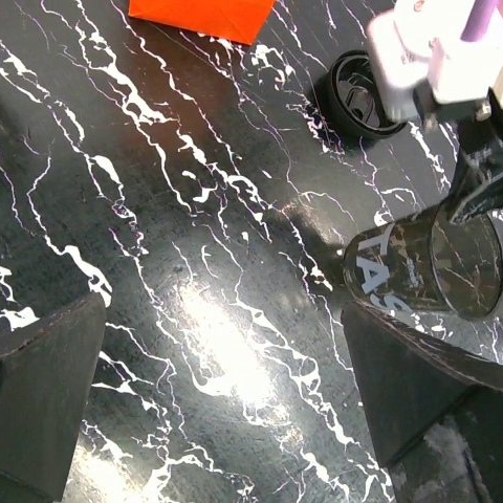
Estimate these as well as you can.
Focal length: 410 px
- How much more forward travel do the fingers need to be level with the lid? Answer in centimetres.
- About 28.2 centimetres.
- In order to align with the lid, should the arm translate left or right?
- Right.
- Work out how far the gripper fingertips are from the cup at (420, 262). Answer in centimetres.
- About 16.4 centimetres.
